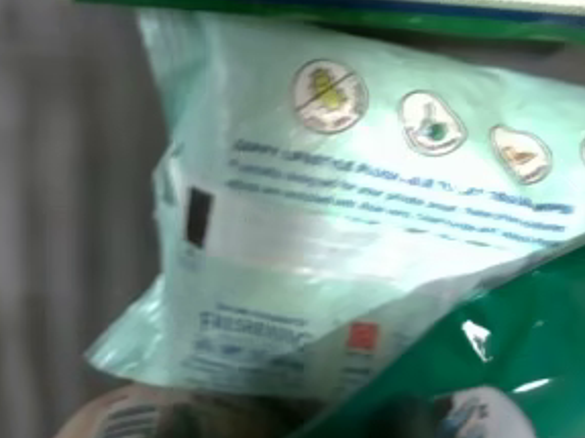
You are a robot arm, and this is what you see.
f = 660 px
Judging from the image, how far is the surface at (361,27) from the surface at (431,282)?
around 4.6 centimetres

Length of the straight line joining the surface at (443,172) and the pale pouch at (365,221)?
around 1.6 centimetres

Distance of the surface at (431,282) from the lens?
around 11.8 centimetres

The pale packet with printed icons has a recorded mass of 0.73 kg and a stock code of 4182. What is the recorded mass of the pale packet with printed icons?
The recorded mass of the packet is 0.73 kg.

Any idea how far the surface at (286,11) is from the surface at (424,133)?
around 3.1 centimetres

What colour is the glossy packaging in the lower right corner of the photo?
Dark green

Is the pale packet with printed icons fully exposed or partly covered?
The packet is partly covered by another package.

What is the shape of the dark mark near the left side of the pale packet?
Rectangular

